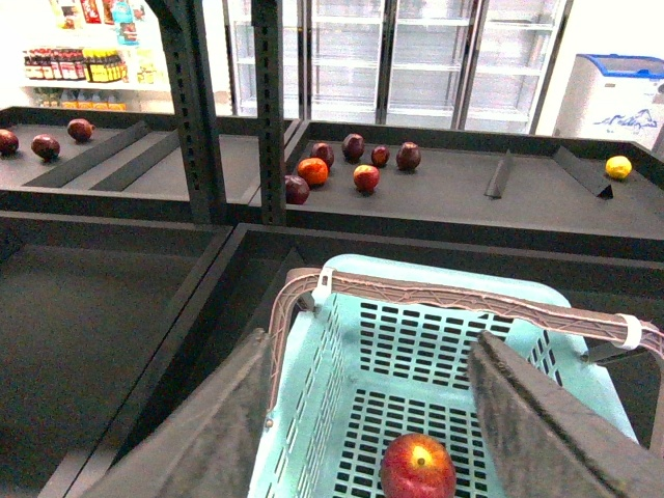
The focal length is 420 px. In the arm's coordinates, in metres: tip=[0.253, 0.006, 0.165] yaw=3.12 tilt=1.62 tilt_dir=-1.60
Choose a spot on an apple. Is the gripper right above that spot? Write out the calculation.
Apple: at (416, 467)
Where the gripper would land: below the image
Gap right in the image ~ 0.090 m
Gap up in the image ~ 0.193 m
Image right, in the arm's axes = (cos(yaw), sin(yaw)) = (cos(3.12), sin(3.12)) = (-1.000, 0.022)
Image up, in the arm's axes = (-sin(yaw), cos(yaw)) = (-0.022, -1.000)
Move = gap right * image right + gap up * image up = 0.090 * (-1.000, 0.022) + 0.193 * (-0.022, -1.000) = (-0.094, -0.191) m
Target = tip + move = (0.253, 0.006) + (-0.094, -0.191) = (0.159, -0.185) m
Length of the move = sqrt((-0.094)**2 + (-0.191)**2) = 0.213 m
Lined up (within 0.02 m)? 0.213 >= 0.02, so no
